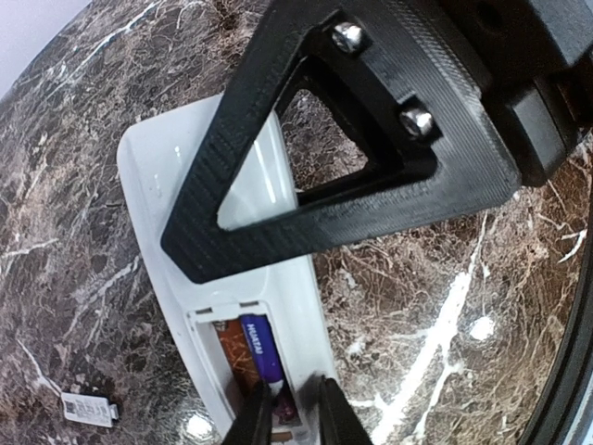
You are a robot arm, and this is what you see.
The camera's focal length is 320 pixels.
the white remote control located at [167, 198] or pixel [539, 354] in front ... the white remote control located at [167, 198]
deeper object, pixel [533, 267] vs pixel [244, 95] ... pixel [533, 267]
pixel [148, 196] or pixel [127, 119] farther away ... pixel [127, 119]
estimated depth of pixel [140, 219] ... 0.084 m
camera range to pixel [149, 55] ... 0.288 m
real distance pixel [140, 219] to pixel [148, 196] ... 0.009 m
